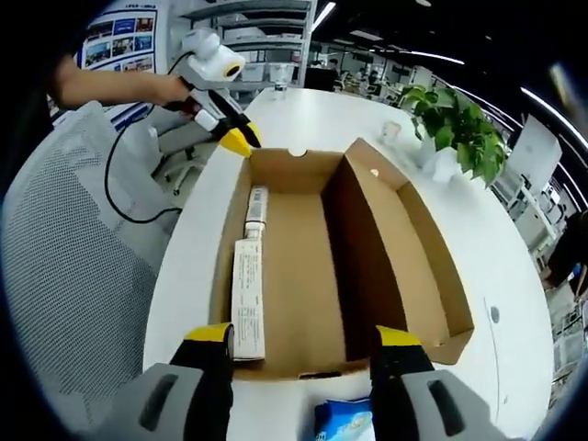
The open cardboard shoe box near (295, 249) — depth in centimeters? 27 centimetres
